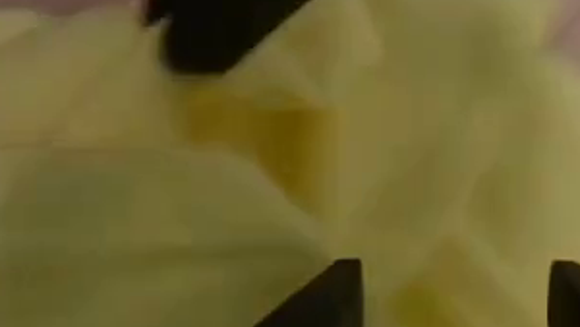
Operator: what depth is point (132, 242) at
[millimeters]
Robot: 145 mm or so.
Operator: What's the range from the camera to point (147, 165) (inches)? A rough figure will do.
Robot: About 6 in from the camera.
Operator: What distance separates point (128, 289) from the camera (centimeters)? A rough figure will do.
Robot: About 14 cm.
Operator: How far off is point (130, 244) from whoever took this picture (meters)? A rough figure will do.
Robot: 0.14 m.
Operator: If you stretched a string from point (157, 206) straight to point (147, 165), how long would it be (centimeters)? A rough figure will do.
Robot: About 1 cm.
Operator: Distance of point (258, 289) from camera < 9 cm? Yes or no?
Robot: no
